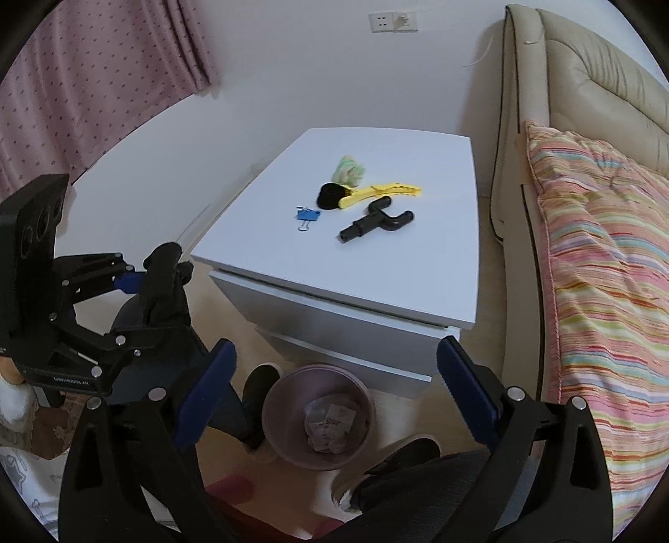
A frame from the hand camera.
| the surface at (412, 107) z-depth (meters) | 0.83 |
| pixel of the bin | (276, 401) |
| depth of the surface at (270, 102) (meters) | 1.02 |
